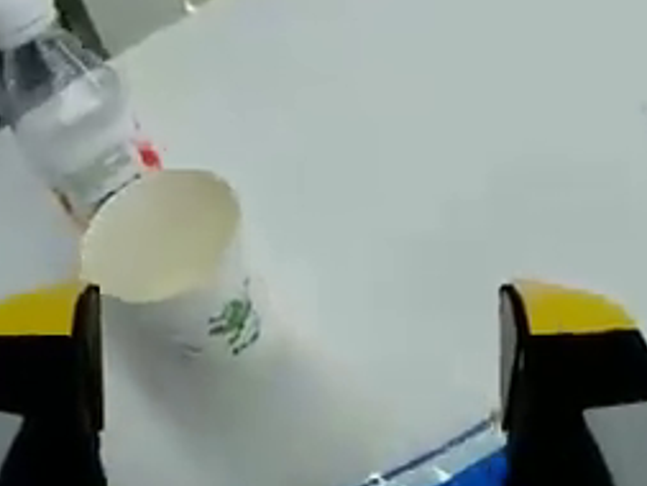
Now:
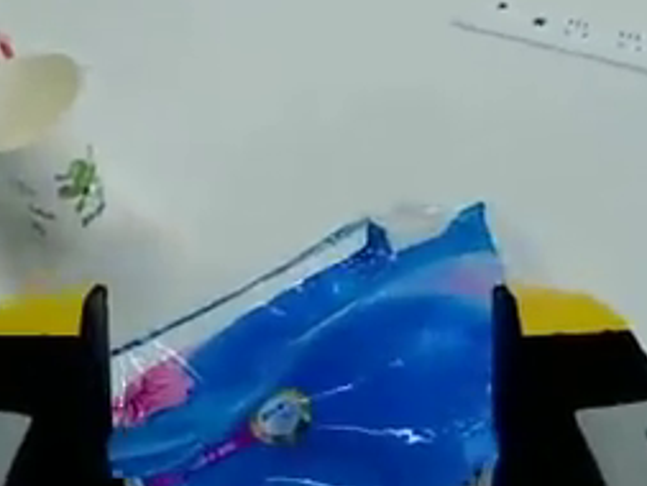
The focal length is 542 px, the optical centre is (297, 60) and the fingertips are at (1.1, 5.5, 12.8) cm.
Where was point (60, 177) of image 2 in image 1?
[212, 320]
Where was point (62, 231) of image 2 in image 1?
[210, 359]
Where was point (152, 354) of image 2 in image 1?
out of view
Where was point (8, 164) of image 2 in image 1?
[152, 310]
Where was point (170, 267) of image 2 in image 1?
[329, 397]
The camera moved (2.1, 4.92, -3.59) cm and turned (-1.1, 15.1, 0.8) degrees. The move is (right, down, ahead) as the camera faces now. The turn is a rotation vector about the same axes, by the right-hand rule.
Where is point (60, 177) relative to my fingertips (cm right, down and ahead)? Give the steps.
In image 1: (212, 320)
Lens distortion: too large to triangulate
Depth by eye ≈ 22.2 cm
Right of the camera ≈ -10.6 cm
Down from the camera ≈ 5.3 cm
From the fingertips = (right, down, depth) − fingertips = (-10.6, 5.3, 22.2) − (1.1, 5.5, 12.8) = (-11.7, -0.2, 9.4) cm
Between the fingers? no
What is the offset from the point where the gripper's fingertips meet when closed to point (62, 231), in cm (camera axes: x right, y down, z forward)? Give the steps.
In image 1: (210, 359)
Lens distortion: too large to triangulate
Depth by eye ≈ 24.0 cm
Right of the camera ≈ -11.6 cm
Down from the camera ≈ 8.5 cm
From the fingertips = (right, down, depth) − fingertips = (-11.6, 8.5, 24.0) − (1.1, 5.5, 12.8) = (-12.7, 3.0, 11.2) cm
Between the fingers? no
